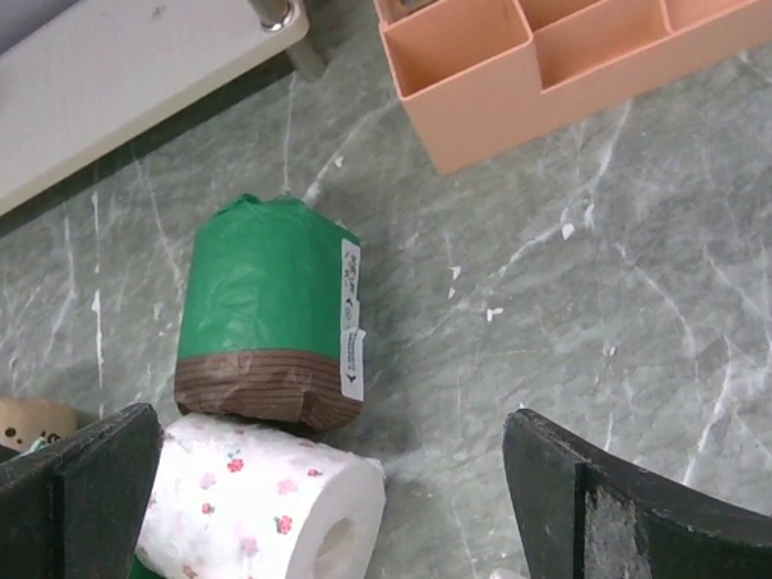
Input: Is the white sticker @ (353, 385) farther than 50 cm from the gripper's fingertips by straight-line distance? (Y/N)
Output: N
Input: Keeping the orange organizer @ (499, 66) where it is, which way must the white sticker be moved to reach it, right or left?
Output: right
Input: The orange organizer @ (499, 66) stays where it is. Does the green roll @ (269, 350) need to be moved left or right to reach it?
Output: right
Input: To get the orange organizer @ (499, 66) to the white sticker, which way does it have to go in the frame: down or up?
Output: down
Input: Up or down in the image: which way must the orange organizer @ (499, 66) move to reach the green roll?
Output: down
